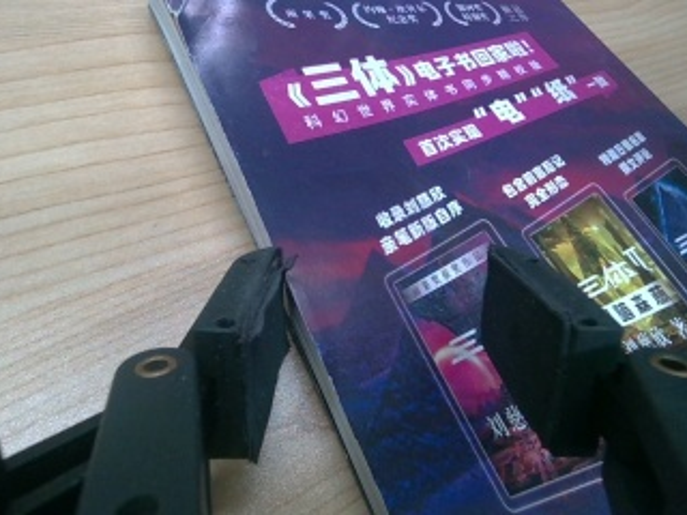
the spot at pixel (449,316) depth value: 11.6 centimeters.
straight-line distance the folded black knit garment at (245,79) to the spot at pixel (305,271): No folded black knit garment visible.
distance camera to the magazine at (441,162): 14.3 centimeters.
